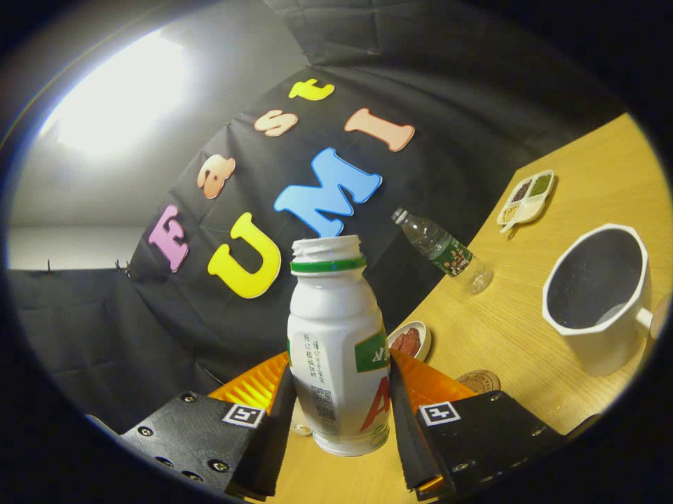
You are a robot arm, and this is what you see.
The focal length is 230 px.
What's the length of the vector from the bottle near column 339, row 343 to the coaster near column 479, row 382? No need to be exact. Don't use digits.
Nineteen centimetres
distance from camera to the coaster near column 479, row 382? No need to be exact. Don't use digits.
Sixteen centimetres
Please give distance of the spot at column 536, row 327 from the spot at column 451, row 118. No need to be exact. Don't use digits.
Ninety-three centimetres
